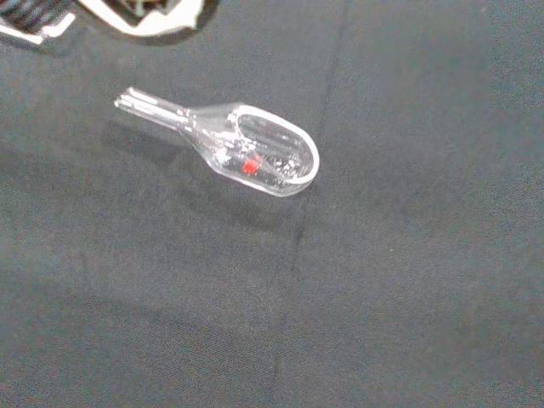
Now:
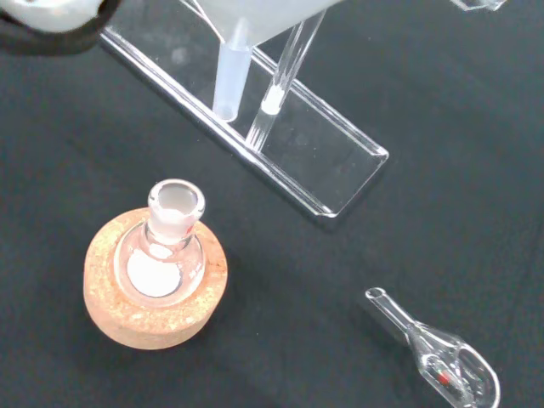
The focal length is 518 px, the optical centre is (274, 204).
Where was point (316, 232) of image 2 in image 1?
[40, 60]
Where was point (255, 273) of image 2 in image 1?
out of view
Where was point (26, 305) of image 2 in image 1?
out of view
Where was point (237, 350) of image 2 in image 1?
out of view
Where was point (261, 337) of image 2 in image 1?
out of view
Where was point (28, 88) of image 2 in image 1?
out of view
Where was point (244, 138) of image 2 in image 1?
out of view
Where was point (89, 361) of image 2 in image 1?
out of view
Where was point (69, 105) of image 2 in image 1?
out of view
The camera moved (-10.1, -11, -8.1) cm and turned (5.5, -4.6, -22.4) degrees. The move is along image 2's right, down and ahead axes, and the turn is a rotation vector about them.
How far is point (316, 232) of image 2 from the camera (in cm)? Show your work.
Match in image 1: (40, 60)
Lens distortion: small
Corrected for the turn = (40, 60) rotated by (-5.5, 4.6, 22.4) degrees = (152, 49)
Shift in y = 49 − 232 = -183 px
Pixels from centre = 49 − 204 = -155 px
Depth = (focal length × move down − pixels from centre × move ahead) ÷ shift = (518 × (-11) − (-155) × (-8.1)) ÷ (-183) = (-5698 − 1255.5) ÷ (-183) = -6953.5 ÷ (-183) = 38.0 cm
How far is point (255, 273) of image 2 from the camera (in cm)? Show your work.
Match in image 1: out of view, so can't triangulate
Depth ≈ 34.7 cm
